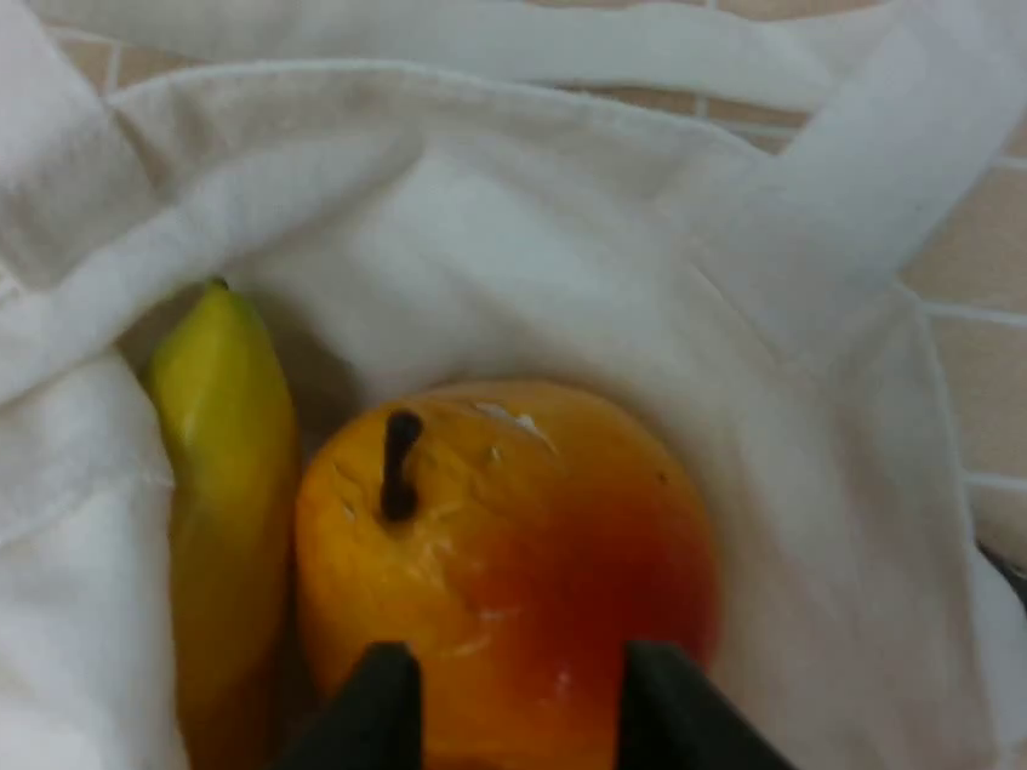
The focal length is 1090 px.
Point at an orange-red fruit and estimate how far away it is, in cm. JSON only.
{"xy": [508, 582], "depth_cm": 16.0}
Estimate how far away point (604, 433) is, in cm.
17.8
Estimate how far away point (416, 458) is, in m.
0.16
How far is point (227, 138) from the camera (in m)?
0.16
